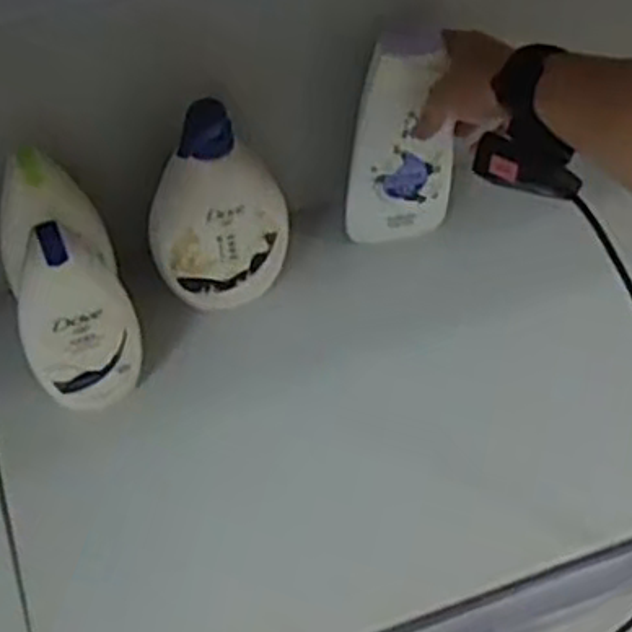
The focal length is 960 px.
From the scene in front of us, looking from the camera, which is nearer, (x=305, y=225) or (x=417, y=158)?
(x=417, y=158)

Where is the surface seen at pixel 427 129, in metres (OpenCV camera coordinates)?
(0.086, -0.144, 0.742)

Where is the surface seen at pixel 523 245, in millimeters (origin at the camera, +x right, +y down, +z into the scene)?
(186, -64, 869)

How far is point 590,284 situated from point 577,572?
0.931ft

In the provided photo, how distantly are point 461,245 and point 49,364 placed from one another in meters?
0.387

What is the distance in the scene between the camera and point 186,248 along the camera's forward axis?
0.759 meters

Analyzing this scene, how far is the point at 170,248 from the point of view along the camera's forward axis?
0.767 meters

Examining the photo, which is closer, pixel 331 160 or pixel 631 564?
pixel 631 564

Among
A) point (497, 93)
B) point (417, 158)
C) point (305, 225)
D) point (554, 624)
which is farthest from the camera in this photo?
point (305, 225)

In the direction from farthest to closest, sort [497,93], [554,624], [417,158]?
[417,158], [554,624], [497,93]

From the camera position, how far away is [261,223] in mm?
750

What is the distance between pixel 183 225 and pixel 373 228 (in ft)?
0.614

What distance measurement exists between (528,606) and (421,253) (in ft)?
1.100

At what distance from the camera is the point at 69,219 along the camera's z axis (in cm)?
71.7

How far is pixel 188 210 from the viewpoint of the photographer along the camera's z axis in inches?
29.01

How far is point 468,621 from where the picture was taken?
680 mm

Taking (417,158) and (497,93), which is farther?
(417,158)

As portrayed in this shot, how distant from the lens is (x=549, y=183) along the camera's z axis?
0.633m

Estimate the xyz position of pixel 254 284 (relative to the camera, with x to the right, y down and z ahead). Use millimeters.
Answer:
(-51, -27, 806)

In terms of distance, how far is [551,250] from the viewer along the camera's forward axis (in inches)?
34.12

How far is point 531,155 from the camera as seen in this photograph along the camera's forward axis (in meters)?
0.631

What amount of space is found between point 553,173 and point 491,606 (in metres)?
0.303

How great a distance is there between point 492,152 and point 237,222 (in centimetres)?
20.6
